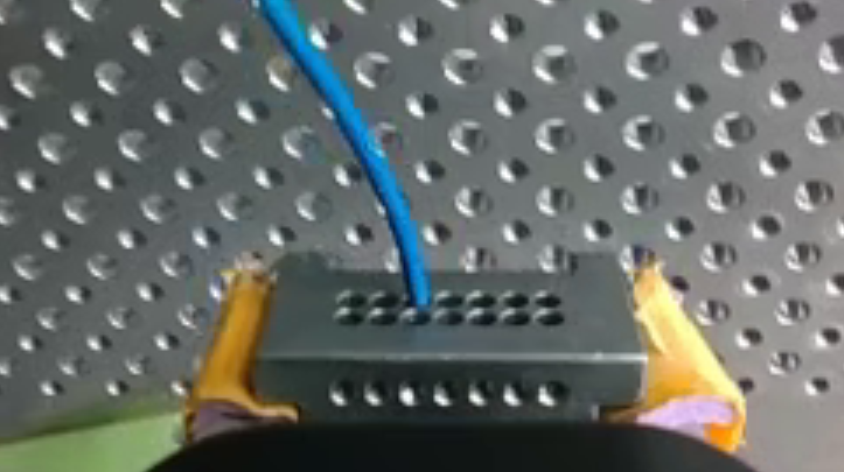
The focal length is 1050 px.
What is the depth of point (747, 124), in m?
0.243
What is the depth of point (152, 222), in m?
0.272
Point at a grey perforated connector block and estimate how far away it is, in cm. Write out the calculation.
Location: (520, 351)
Opposite edges: (260, 339), (639, 339)
Size in the image = 639 − 260 = 379 px
Actual size ≈ 4.0 cm
Distance = focal length × actual size / size in the image = 1050 × 4.0 / 379 = 11.1 cm
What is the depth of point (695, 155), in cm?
24.8
